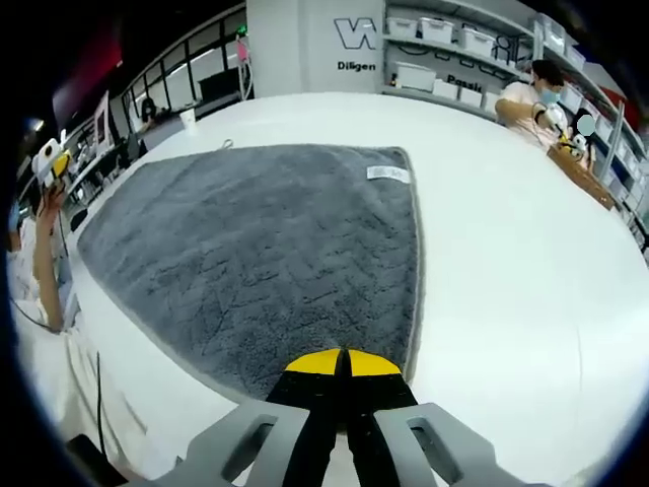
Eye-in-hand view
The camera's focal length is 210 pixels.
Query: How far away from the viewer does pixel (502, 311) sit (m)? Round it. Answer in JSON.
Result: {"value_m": 0.12}
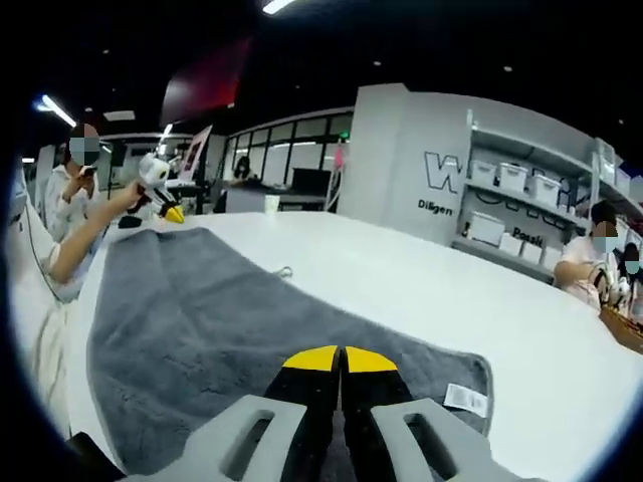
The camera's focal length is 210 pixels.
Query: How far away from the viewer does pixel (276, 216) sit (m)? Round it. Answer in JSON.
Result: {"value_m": 0.91}
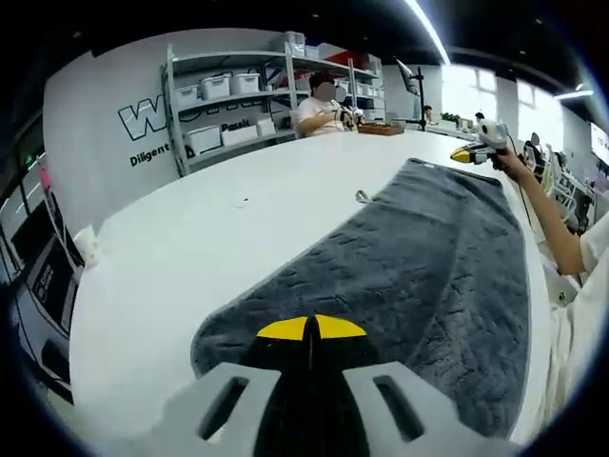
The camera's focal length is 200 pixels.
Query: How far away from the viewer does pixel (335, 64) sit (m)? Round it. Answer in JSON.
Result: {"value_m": 2.54}
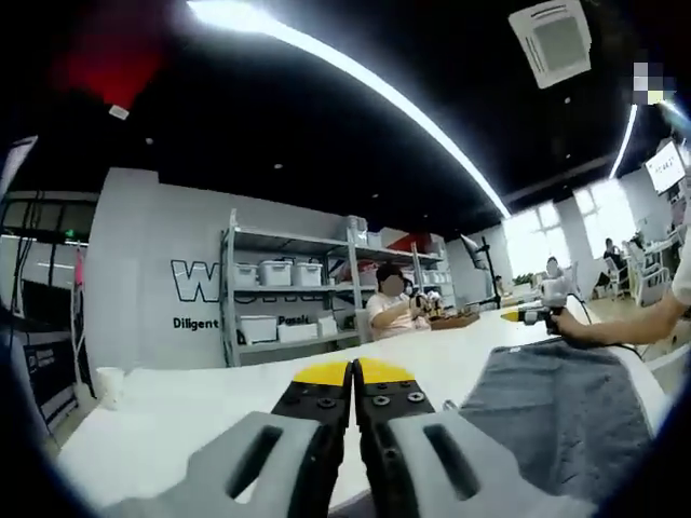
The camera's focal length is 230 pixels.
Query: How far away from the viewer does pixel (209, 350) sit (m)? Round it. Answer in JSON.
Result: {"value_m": 2.04}
